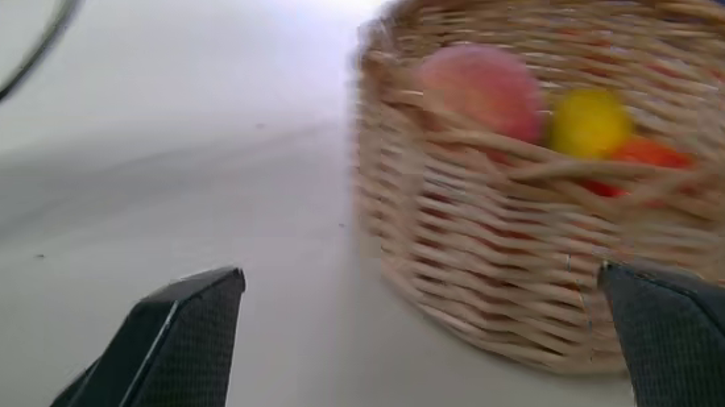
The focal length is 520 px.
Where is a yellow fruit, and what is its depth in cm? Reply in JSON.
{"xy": [593, 125], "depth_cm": 27.3}
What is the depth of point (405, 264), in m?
0.22
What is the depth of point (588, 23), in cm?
29.7
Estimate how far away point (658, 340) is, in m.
0.08
